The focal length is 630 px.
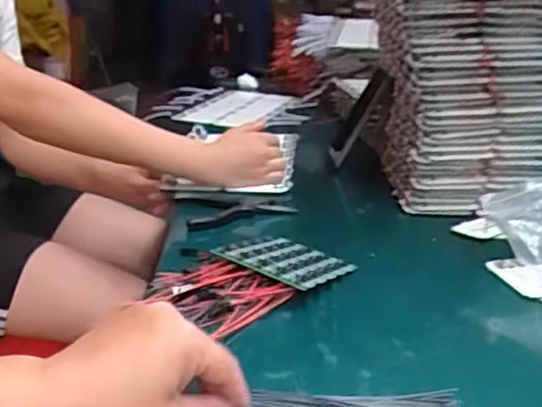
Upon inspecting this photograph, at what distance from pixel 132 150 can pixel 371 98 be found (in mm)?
409

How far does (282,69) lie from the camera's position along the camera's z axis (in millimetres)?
1535

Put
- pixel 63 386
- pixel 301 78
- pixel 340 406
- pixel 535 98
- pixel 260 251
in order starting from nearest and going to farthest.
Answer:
pixel 63 386 < pixel 340 406 < pixel 260 251 < pixel 535 98 < pixel 301 78

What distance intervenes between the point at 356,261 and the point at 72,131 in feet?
1.313

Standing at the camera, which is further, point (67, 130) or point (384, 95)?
point (384, 95)

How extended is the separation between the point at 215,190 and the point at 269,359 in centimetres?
41.7

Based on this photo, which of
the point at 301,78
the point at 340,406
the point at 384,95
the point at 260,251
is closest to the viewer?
the point at 340,406

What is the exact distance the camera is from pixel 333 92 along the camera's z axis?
54.41 inches

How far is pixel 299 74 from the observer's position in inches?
60.12

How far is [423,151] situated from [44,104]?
0.484m

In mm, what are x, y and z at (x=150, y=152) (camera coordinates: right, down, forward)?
(-160, -66, 850)

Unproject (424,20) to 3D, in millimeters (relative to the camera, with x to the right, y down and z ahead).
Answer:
(189, -221, 790)

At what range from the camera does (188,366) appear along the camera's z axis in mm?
350

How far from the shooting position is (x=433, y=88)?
807 millimetres

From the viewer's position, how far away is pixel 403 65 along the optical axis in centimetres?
86.8

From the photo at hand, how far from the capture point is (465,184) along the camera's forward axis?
2.703 ft

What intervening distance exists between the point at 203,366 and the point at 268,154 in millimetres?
577

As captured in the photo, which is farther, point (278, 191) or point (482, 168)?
point (278, 191)

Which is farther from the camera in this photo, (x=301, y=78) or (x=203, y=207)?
(x=301, y=78)

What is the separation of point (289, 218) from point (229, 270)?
0.231 meters

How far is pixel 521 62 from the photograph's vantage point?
0.790 metres

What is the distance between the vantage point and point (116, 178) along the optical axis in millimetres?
954

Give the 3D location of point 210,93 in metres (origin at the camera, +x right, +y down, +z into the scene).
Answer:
(-0.141, -0.256, 1.522)
